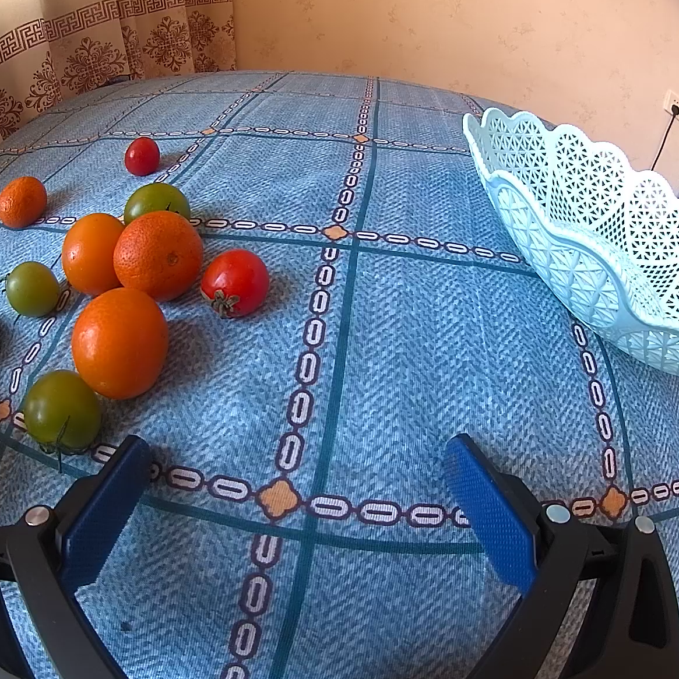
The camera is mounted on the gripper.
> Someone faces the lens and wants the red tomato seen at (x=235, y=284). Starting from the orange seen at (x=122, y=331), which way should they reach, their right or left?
Left
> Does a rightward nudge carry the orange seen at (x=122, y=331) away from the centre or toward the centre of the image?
Toward the centre
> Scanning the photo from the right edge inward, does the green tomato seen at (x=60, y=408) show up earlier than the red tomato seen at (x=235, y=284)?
No
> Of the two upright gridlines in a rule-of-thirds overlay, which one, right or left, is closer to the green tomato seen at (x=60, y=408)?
Left
